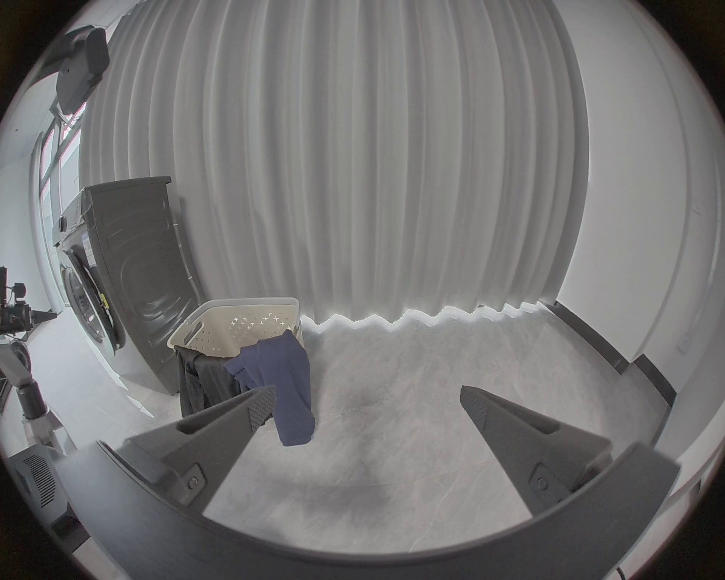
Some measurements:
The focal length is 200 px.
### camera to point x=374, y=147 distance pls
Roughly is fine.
Approximately 70 centimeters

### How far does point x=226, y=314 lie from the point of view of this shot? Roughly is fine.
Approximately 64 centimeters

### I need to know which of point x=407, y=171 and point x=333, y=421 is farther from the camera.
Point x=407, y=171

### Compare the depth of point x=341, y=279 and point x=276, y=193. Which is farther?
Point x=341, y=279

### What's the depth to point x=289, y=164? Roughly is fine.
Approximately 74 centimeters

